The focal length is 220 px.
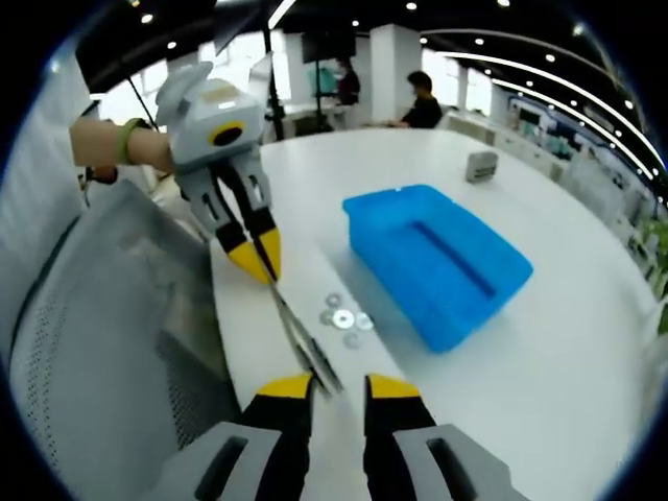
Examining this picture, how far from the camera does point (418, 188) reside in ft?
0.800

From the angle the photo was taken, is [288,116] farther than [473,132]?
No

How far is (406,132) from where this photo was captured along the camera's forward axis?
75.0cm

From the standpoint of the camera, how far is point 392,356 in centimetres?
15.7

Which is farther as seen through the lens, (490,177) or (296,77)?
(296,77)

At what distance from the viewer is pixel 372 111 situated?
135.61 inches

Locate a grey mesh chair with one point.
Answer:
(105, 314)

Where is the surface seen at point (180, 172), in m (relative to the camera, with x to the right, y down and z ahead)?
(-0.126, -0.075, 0.134)

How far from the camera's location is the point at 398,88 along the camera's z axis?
2.579 meters

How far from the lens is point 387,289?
19.6cm

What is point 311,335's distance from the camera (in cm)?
17.3

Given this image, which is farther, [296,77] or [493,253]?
[296,77]

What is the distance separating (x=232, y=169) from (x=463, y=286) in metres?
0.248

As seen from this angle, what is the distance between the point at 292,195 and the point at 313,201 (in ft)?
0.146

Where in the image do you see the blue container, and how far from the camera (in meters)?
(438, 262), 0.221 meters

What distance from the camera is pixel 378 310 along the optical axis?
18.8 centimetres

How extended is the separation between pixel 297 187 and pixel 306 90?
13.548ft

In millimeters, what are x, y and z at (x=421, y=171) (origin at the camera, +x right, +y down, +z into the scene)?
(180, -202, 419)

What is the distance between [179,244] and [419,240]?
286mm
